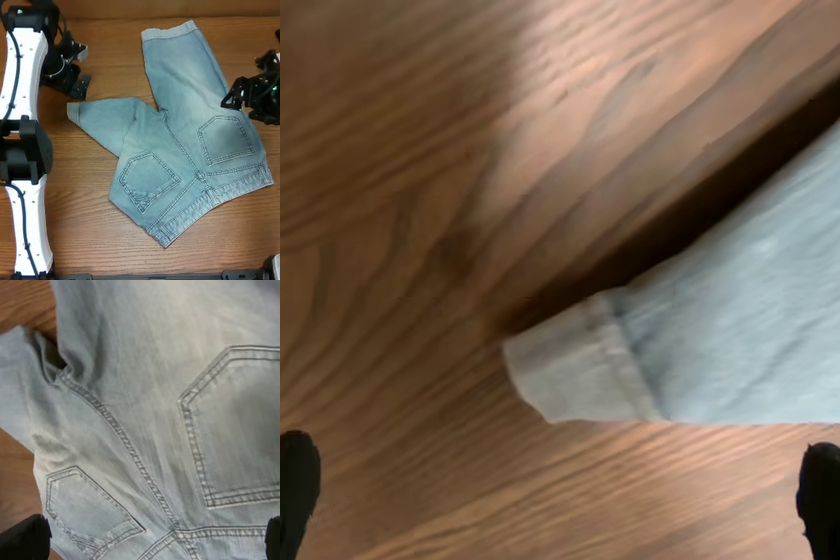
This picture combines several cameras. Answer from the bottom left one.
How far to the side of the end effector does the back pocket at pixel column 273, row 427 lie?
Right by 9.5 cm
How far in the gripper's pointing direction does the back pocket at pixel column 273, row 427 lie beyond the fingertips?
13.4 cm
